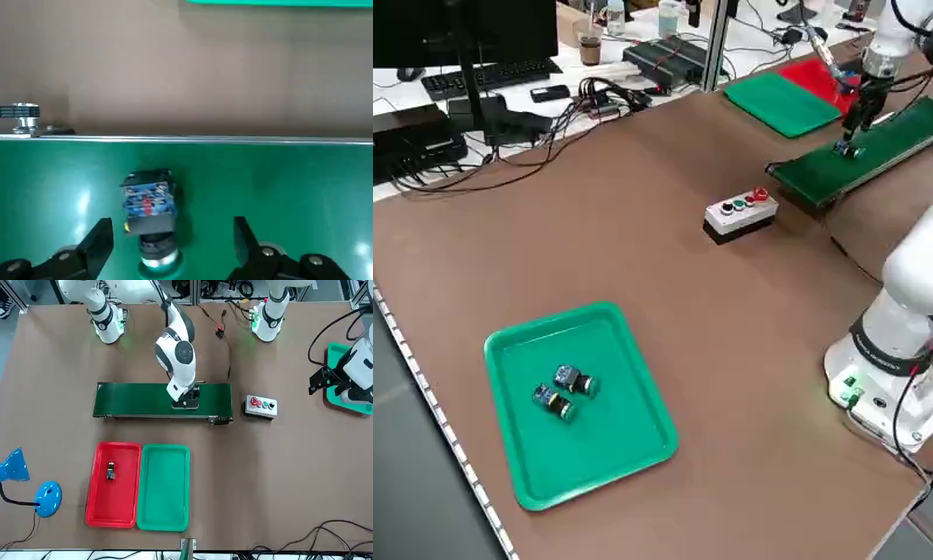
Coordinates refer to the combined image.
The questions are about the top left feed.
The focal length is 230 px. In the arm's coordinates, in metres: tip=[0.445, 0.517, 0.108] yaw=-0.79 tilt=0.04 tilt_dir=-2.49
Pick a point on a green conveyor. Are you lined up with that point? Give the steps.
Green conveyor: at (291, 181)
Going straight down, the gripper lands at: (175, 212)
Gap right in the picture ≈ 0.095 m
Gap up in the picture ≈ 0.015 m
Picture right, in the arm's axes = (cos(yaw), sin(yaw)) = (cos(-0.79), sin(-0.79)) = (0.704, -0.710)
Picture up, in the arm's axes = (-sin(yaw), cos(yaw)) = (0.710, 0.704)
Move = gap right * picture right + gap up * picture up = 0.095 * (0.704, -0.710) + 0.015 * (0.710, 0.704) = (0.078, -0.057) m
New position = tip + move = (0.445, 0.517) + (0.078, -0.057) = (0.523, 0.460) m
Distance to move = sqrt(0.078^2 + (-0.057)^2) = 0.097 m
Lined up (within 0.02 m)? 0.097 >= 0.02, so no
